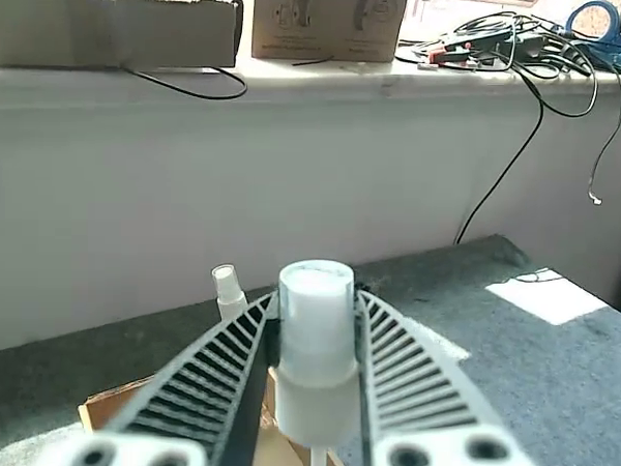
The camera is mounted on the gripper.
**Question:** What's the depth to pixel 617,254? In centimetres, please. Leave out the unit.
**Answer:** 107.6

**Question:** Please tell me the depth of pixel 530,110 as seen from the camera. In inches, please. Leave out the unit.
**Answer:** 27.3

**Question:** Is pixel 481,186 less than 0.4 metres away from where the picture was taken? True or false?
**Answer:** false

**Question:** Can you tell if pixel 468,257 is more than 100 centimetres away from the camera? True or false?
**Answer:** false

